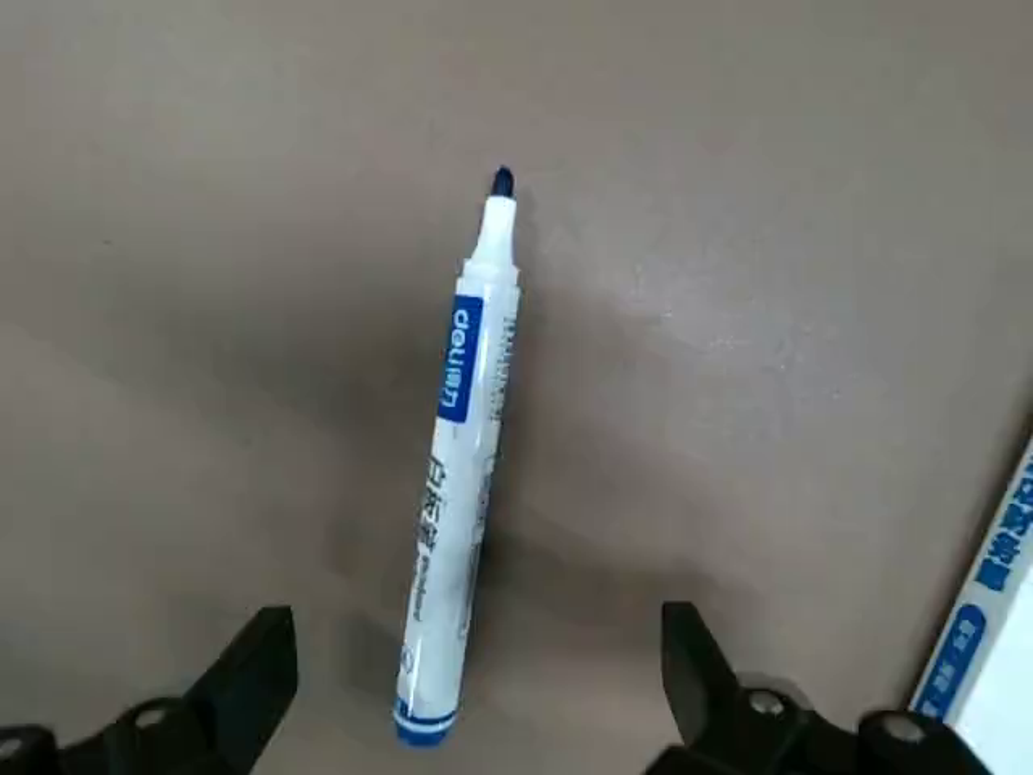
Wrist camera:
Estimate the actual length of the marker. -> Lengthwise, the marker comes in at around 13.7 cm.
Tell me how wide the marker is. -> The physical width of the marker comes out to 1.5 cm.
How far is the marker from where the picture was taken? -> The distance from the camera to the marker is 13.8 cm.
